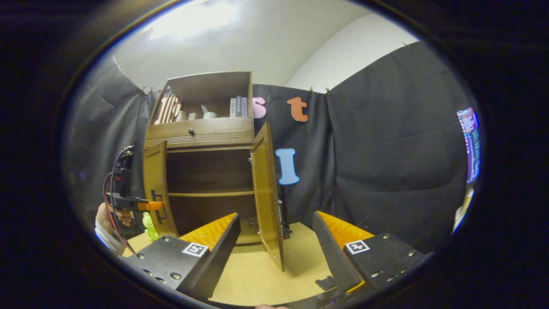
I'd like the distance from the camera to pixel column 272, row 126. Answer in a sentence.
Pixel column 272, row 126 appears at a camera distance of 111 centimetres.
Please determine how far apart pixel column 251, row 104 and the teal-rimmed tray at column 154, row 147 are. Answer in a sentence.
No teal-rimmed tray in view, so I can't say.
